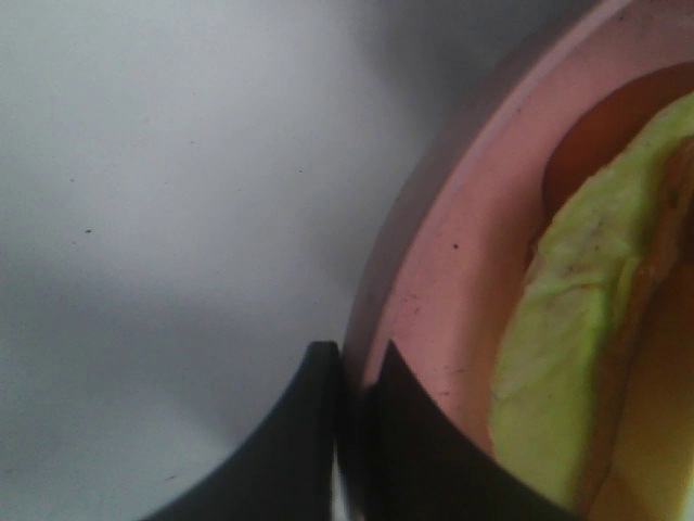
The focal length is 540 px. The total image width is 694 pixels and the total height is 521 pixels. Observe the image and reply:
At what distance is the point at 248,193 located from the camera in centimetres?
21.8

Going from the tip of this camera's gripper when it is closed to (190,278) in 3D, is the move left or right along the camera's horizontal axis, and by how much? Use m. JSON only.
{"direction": "left", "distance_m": 0.063}

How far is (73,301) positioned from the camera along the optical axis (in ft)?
0.66

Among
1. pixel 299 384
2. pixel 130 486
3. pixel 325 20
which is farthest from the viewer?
pixel 130 486

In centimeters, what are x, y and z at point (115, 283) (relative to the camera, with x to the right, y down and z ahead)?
(-8.7, 1.7, 20.5)

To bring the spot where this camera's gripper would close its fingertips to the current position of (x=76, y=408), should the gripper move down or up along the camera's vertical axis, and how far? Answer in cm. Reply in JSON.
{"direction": "down", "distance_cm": 3.5}

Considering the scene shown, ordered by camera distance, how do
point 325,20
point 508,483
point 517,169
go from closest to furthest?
point 508,483 → point 517,169 → point 325,20

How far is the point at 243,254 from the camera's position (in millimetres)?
225

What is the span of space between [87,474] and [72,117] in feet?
0.47

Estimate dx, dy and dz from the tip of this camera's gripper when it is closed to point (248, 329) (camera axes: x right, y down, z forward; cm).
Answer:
(-4.4, 0.9, 11.8)

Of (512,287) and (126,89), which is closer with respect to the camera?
(512,287)

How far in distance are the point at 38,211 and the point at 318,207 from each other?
0.10 metres

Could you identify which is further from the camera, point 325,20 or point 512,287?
point 325,20

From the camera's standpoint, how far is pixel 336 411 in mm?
100

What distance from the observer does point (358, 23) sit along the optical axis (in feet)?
0.71

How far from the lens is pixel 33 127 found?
0.18 meters

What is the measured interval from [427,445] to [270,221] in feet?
0.53

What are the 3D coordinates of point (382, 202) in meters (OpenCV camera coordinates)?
(0.016, -0.017, 0.251)

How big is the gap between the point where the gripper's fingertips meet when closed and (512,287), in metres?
0.04

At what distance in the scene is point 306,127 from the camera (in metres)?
0.22

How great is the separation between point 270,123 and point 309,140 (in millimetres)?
19

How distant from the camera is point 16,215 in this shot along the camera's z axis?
0.18 m

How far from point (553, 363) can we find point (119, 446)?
18.8 centimetres

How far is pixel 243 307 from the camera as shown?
0.23 metres

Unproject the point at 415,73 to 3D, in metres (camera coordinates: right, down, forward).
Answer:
(0.030, -0.072, 0.237)

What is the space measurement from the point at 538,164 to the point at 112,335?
0.17 meters

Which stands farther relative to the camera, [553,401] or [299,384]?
[553,401]
